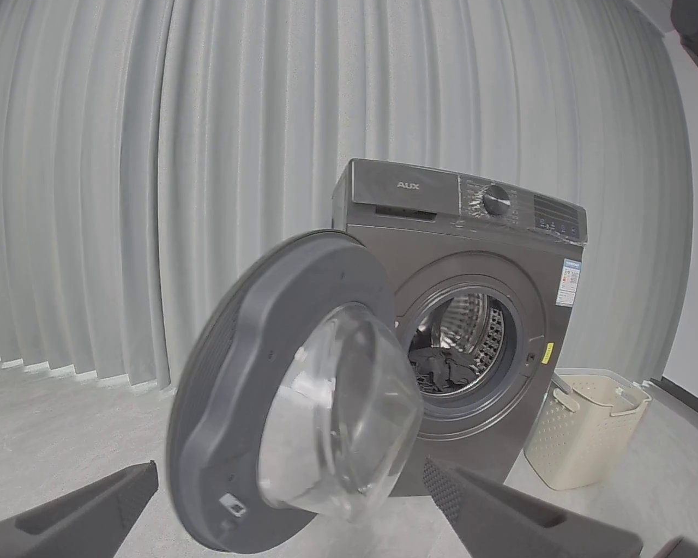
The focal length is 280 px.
how far behind point (348, 168), depth-wise, is point (143, 140), in cm? Use a full sentence.
Point (143, 140) sits deeper in the scene than point (348, 168), by 32.5 centimeters.
I want to know how far point (272, 488) is from the camera. (in cm) Use a full sentence.
The camera sees point (272, 488) at a depth of 23.9 centimeters.
Measure the straight-line distance from point (272, 488) to point (438, 523). (in cm) Use a full sentence.
The vector from point (272, 488) to point (438, 523) has a length of 66.1 centimeters.
